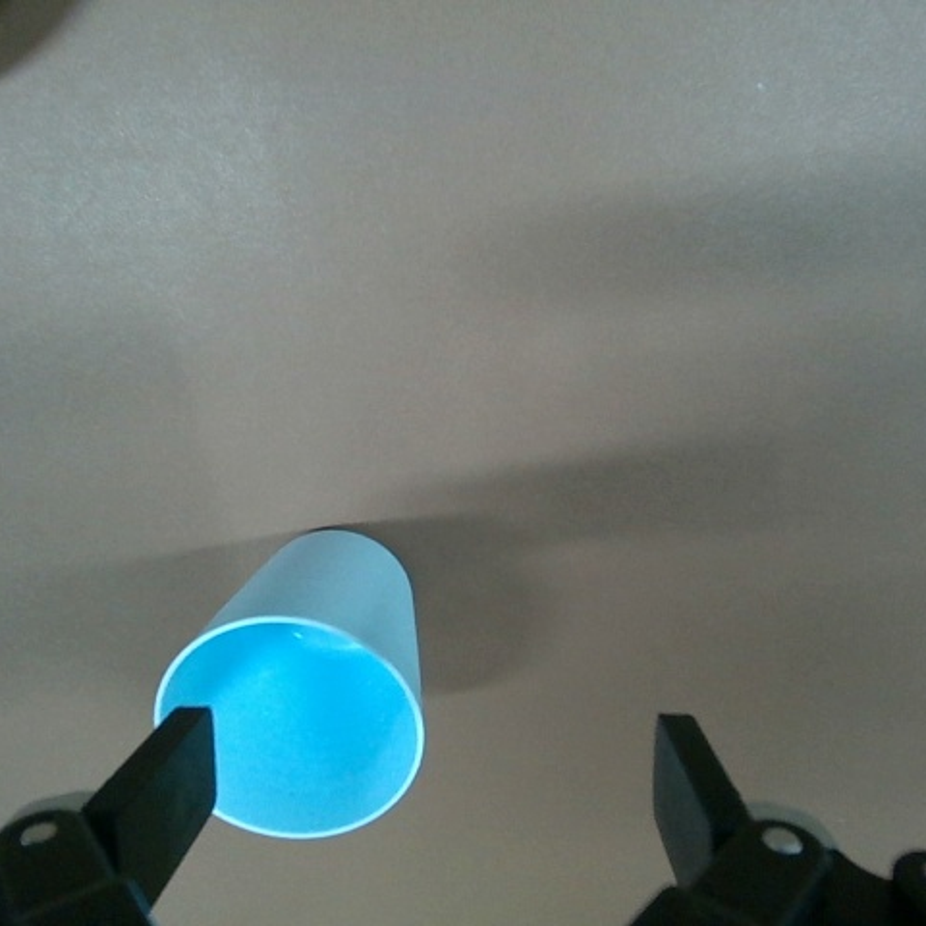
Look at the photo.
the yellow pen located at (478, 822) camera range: Yellow pen not found
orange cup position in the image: No orange cup visible
blue cup pixel: (292, 724)
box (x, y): Can't see any box
